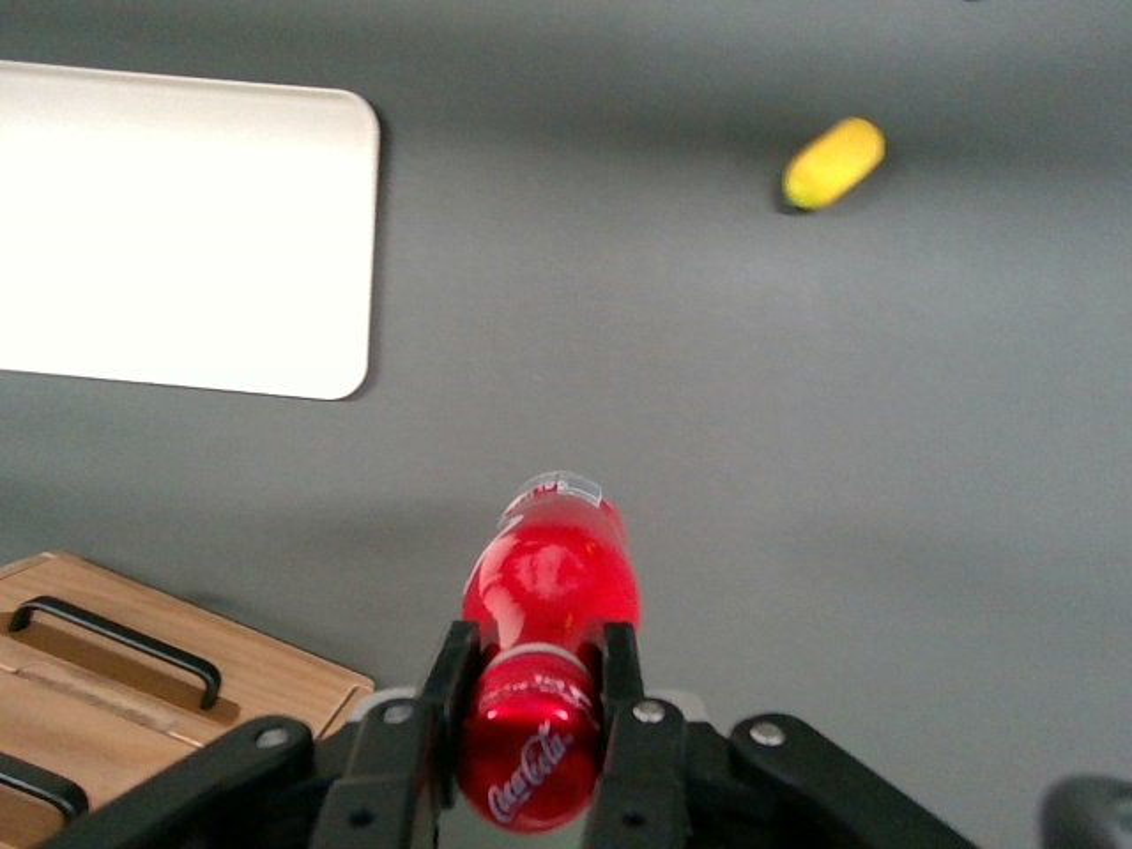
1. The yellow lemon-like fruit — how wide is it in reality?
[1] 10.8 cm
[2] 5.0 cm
[2]
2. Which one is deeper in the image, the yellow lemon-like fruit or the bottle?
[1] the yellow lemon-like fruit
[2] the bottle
[1]
